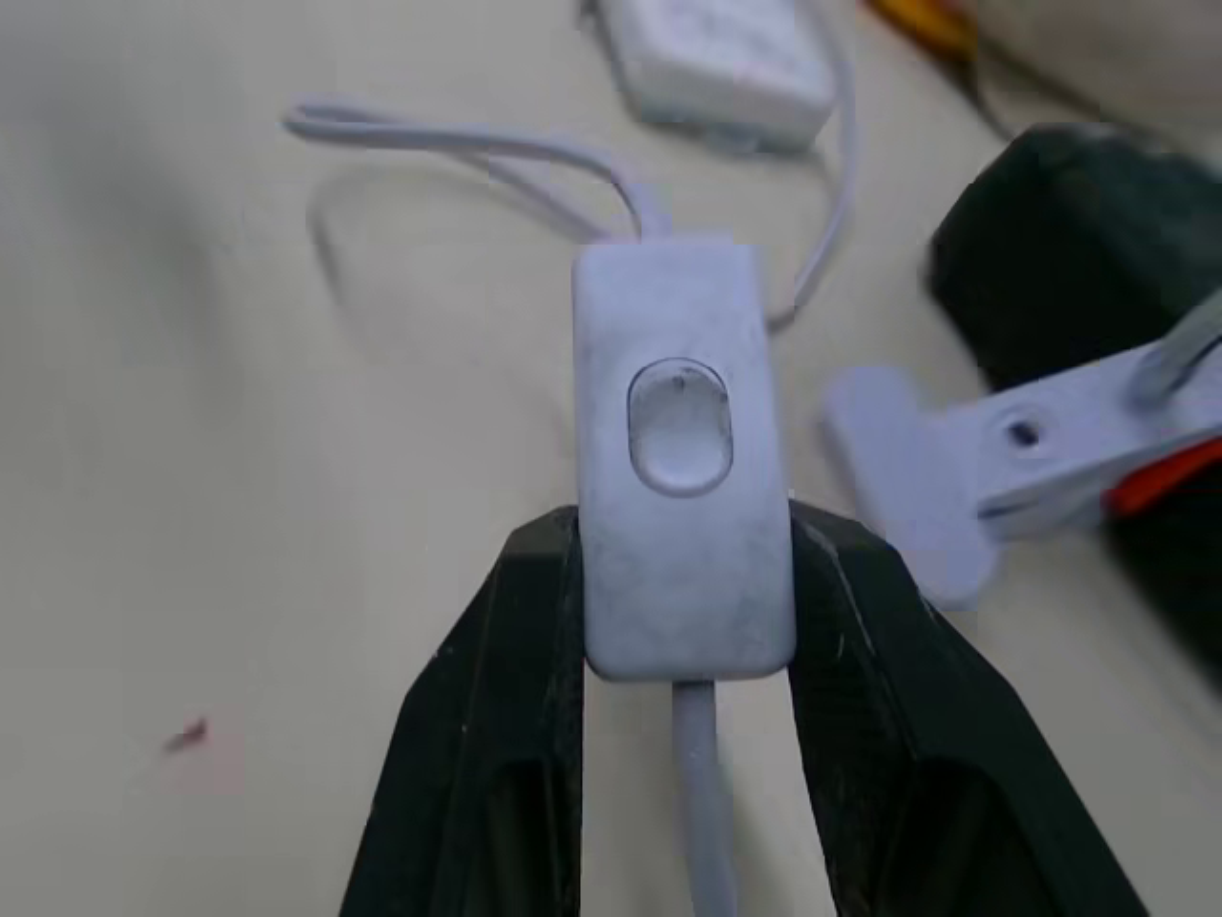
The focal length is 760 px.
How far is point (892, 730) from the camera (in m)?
0.061
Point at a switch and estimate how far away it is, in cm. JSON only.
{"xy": [678, 488], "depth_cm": 8.5}
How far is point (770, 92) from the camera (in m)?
0.274
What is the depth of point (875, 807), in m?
0.063
